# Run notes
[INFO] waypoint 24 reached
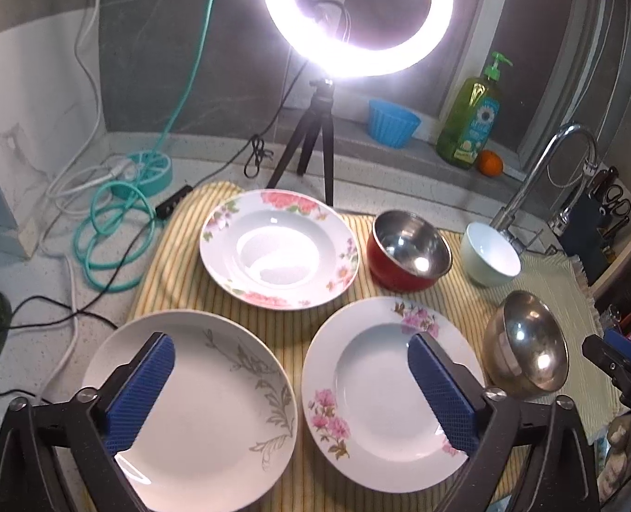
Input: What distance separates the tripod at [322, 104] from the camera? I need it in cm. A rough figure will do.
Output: 36
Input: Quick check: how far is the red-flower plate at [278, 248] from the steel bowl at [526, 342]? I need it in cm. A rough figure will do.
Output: 36
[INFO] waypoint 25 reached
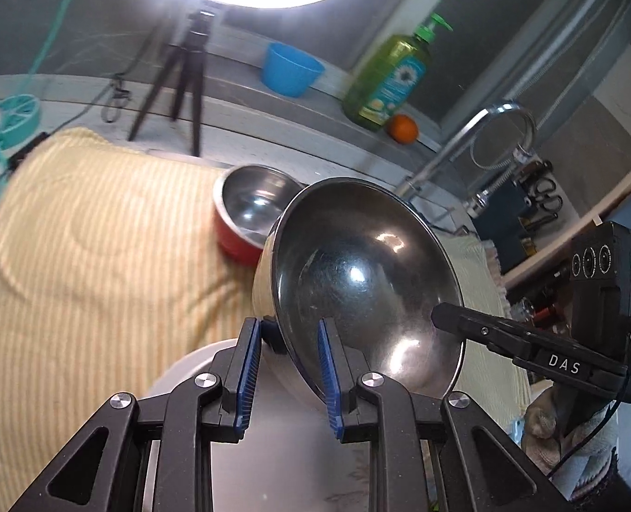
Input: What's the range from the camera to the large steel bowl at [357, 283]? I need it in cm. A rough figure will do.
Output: 18
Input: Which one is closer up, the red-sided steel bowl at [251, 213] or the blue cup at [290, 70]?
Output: red-sided steel bowl
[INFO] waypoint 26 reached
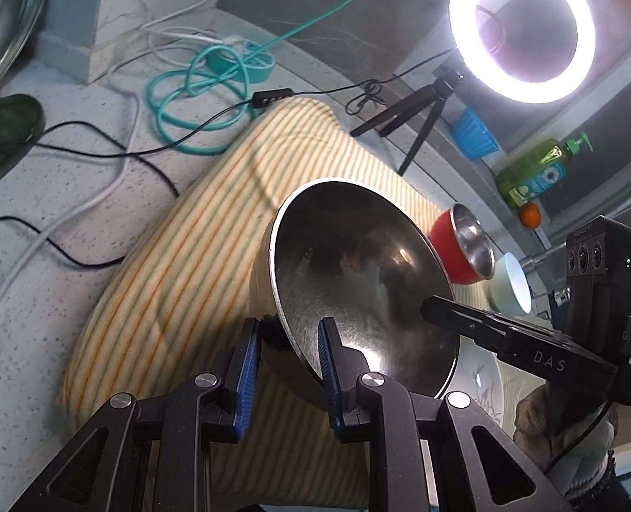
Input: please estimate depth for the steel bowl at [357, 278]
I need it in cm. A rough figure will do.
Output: 20
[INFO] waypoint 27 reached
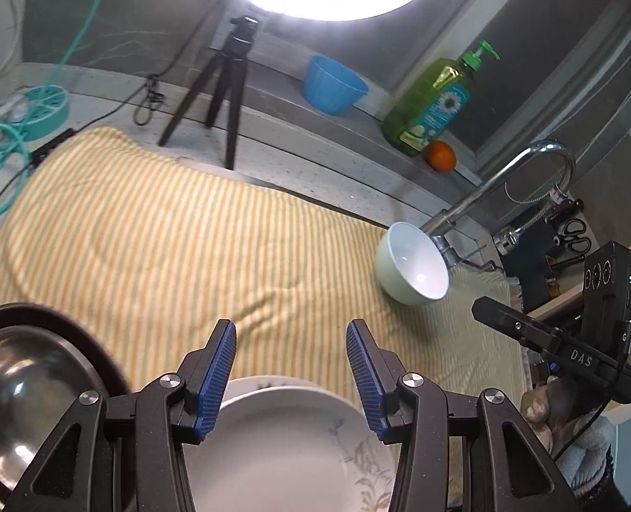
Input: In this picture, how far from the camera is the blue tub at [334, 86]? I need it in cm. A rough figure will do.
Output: 38
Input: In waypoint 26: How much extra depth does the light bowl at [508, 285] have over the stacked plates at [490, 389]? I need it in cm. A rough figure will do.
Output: 11
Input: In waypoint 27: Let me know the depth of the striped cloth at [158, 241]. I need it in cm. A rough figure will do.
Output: 24
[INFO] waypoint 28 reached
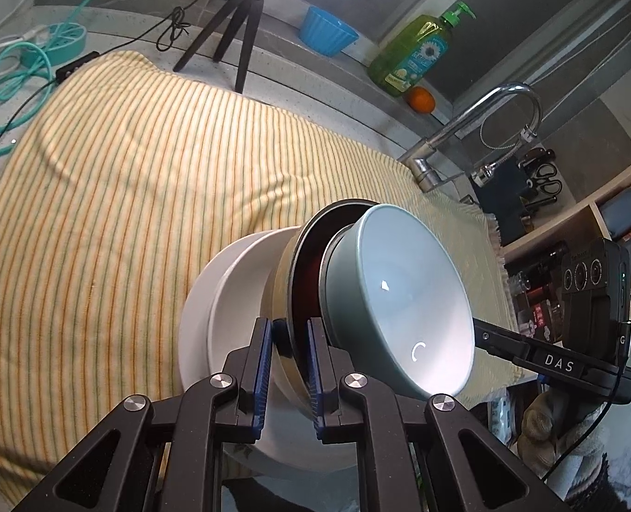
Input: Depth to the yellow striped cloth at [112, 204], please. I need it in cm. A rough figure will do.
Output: 18
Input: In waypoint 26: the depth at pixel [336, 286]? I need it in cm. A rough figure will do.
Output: 19
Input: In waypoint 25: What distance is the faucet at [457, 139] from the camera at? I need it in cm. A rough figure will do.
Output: 37
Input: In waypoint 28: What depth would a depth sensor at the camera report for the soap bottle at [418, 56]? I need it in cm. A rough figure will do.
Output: 44
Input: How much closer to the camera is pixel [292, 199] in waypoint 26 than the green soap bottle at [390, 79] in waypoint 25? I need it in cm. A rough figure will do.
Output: 28
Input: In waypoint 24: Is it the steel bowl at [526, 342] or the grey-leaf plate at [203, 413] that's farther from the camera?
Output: steel bowl
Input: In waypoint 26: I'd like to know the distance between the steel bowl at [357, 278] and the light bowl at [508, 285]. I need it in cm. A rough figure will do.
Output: 32
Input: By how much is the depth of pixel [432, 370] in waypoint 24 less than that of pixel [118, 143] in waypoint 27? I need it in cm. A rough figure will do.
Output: 18
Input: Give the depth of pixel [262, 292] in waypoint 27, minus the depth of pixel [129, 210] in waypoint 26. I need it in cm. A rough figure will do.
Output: 6
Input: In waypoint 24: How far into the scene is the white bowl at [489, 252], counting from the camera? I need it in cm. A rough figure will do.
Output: 40
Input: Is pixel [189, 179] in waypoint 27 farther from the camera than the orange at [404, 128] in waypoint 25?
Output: no
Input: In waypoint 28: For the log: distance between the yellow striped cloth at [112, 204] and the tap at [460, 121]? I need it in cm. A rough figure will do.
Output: 51
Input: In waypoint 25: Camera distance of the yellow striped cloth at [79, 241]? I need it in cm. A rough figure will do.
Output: 20
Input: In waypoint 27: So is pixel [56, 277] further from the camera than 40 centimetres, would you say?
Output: no
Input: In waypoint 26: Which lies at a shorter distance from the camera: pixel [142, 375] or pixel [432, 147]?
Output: pixel [142, 375]
